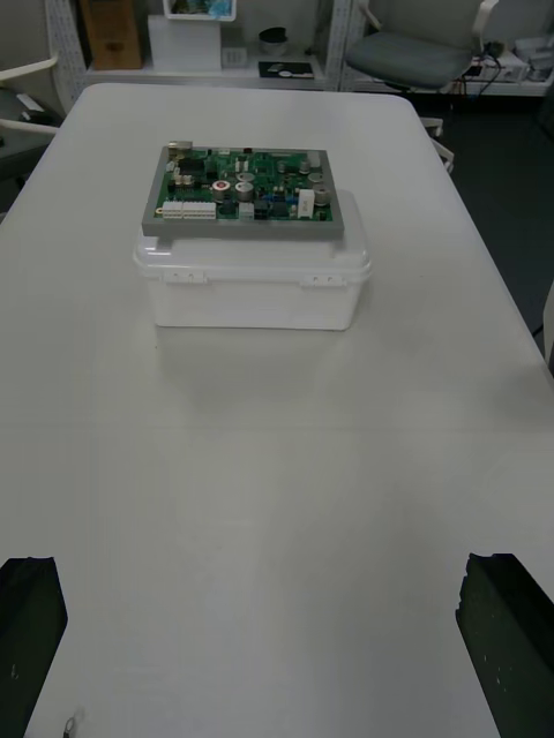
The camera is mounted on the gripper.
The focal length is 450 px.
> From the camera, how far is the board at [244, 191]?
17.7 in.
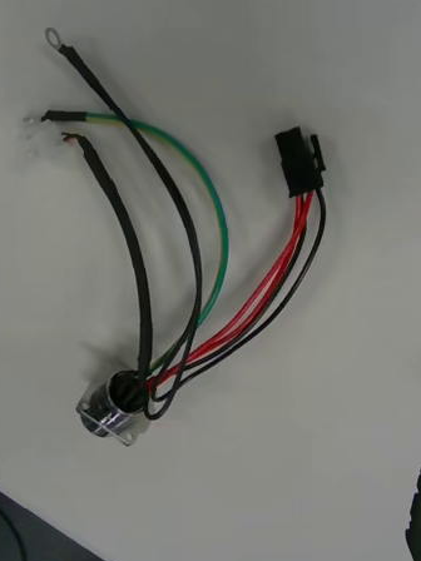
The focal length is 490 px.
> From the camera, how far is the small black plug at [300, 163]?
7.2 in.
